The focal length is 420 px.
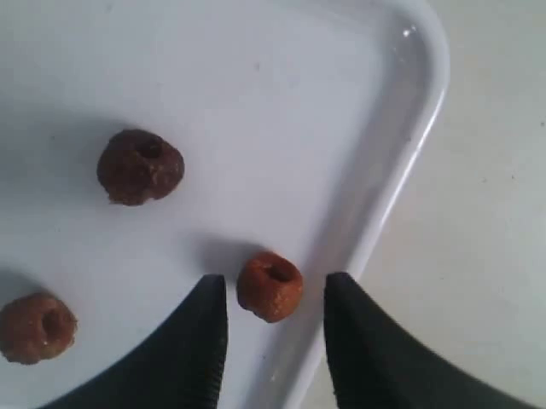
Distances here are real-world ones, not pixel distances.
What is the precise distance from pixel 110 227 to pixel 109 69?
5.9 centimetres

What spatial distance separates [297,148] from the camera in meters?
0.16

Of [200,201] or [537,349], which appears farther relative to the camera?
[537,349]

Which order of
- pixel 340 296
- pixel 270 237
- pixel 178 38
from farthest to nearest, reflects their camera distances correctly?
pixel 270 237
pixel 178 38
pixel 340 296

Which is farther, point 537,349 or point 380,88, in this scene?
point 537,349

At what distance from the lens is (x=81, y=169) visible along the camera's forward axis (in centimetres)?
15.6

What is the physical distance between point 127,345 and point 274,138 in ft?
0.35

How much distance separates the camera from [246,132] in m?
0.16

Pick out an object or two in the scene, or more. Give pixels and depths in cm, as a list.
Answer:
- tray (256,77): 15.2 cm

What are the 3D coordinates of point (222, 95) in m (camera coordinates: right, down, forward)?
(-0.018, -0.034, 0.153)

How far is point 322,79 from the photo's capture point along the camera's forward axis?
153 millimetres

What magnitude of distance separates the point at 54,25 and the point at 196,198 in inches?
3.03

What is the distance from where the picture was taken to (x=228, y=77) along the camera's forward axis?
0.497 ft

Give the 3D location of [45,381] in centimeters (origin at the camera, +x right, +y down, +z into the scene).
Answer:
(-9.6, 8.2, 18.0)

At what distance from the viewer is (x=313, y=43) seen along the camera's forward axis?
0.15m

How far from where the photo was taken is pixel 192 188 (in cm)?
16.2

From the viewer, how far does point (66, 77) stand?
14.8cm

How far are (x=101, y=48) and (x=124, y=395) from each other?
0.12 metres
